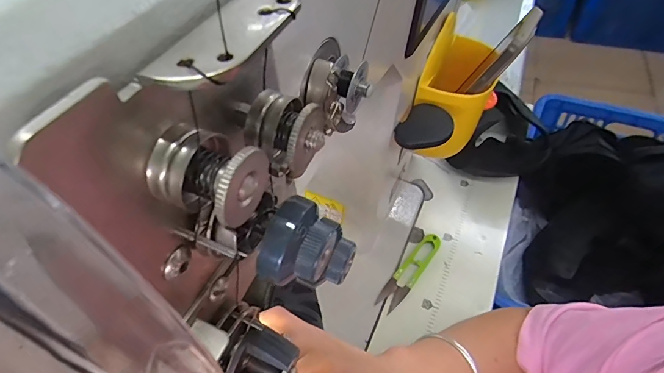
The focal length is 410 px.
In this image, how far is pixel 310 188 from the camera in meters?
0.451

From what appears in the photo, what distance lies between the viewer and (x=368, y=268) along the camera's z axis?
19.52 inches

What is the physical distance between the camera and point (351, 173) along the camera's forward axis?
1.326 feet

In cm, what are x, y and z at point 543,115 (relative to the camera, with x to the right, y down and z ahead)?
(51.9, -17.5, 100.0)

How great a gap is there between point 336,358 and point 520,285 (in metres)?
0.615

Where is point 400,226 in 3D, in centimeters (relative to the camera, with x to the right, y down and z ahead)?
(9.0, 5.3, 53.7)

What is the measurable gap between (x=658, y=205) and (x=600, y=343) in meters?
0.448

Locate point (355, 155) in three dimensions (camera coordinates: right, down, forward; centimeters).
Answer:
(2.2, -2.9, 38.2)

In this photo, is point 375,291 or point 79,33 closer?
point 79,33

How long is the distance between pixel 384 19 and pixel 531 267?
2.026 ft

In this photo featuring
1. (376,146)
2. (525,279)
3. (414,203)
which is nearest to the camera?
(376,146)

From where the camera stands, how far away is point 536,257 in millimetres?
754

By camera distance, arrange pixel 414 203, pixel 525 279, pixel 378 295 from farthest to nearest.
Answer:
pixel 525 279
pixel 414 203
pixel 378 295

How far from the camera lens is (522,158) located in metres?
0.537

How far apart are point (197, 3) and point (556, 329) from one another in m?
0.337

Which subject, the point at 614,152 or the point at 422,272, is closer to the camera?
the point at 422,272

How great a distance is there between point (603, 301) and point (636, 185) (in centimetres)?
26.8

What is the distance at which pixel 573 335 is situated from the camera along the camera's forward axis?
0.295m

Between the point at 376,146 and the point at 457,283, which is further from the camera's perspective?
the point at 457,283

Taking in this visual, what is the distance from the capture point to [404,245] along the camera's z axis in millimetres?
530

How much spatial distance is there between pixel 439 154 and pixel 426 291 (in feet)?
0.527

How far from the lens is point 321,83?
5.82 inches

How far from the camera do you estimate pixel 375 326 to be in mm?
459
